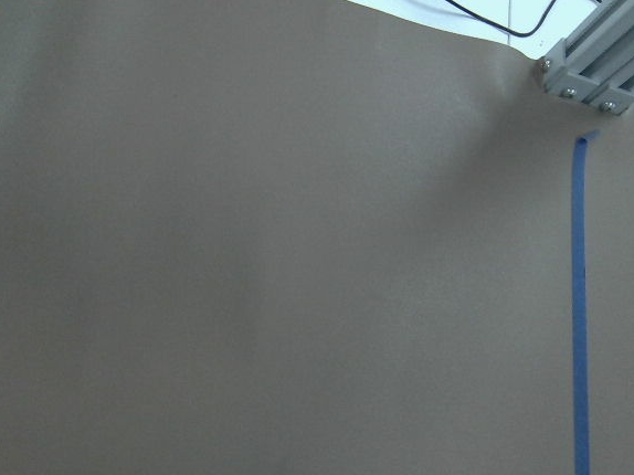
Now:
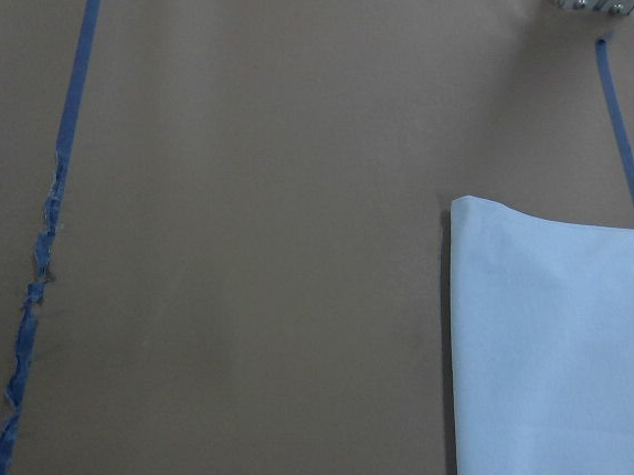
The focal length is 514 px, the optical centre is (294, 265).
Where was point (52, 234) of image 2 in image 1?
out of view
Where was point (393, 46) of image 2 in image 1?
[345, 101]
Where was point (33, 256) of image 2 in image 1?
out of view
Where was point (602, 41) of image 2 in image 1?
[584, 140]
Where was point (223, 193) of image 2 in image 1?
[92, 246]
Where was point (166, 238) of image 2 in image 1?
[4, 290]
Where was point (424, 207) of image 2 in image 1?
[332, 303]
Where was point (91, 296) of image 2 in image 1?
out of view
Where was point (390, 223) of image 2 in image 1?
[286, 317]
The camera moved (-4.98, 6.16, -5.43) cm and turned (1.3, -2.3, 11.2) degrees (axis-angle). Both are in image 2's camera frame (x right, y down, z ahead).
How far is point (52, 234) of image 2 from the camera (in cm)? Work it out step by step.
Match in image 1: out of view, so can't triangulate
Estimated depth ≈ 30.5 cm
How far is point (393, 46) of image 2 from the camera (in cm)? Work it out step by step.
Match in image 1: (345, 101)
Lens distortion: small
Corrected for the turn = (345, 101) rotated by (-1.3, 2.3, -11.2) degrees = (334, 104)
Parallax in x = 334 - 393 = -59 px
Pixels from centre = 334 - 294 = 40 px
Depth = (focal length · move right - pixels from centre · move ahead) / parallax = (514 · (-4.98) - 40 · (-5.43)) / (-59) = (-2559.72 - (-217.2)) / (-59) = -2342.52 / (-59) = 39.7 cm
